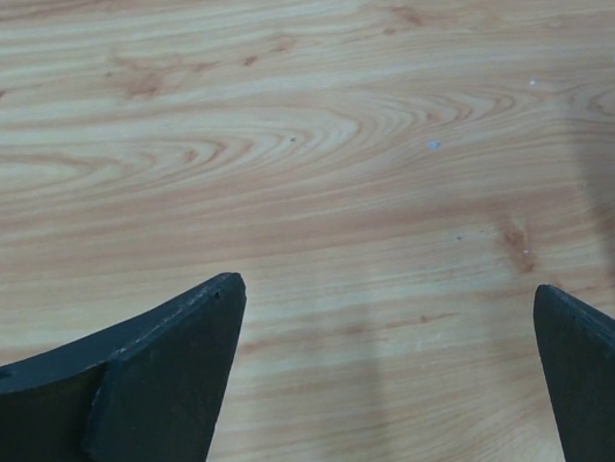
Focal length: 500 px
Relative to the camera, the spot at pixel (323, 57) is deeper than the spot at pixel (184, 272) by 46 mm.
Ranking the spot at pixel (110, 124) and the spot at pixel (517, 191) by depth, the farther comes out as the spot at pixel (110, 124).
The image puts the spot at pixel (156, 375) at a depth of 101 mm.
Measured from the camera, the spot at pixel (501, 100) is 307 mm away.
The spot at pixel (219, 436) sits 254 mm from the camera.
